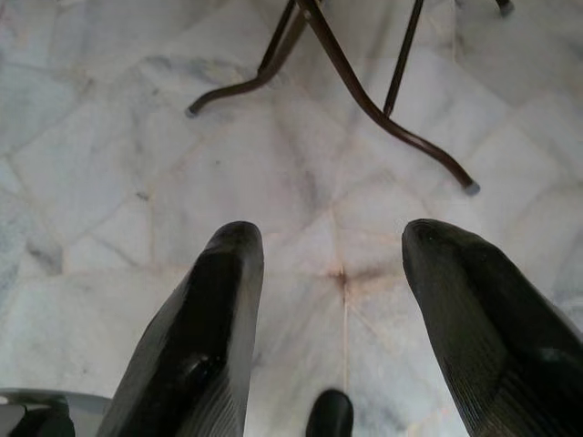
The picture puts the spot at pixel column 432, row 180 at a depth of 746 mm.
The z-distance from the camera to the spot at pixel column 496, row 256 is 69 mm.
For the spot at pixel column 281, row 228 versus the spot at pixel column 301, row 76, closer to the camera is the spot at pixel column 281, row 228.
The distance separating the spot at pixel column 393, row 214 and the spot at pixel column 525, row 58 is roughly 499 mm.
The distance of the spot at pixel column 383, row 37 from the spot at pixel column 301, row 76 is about 220 mm.
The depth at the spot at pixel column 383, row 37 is 885 mm.
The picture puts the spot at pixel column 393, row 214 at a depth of 727 mm.
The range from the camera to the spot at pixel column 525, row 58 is 837 mm.
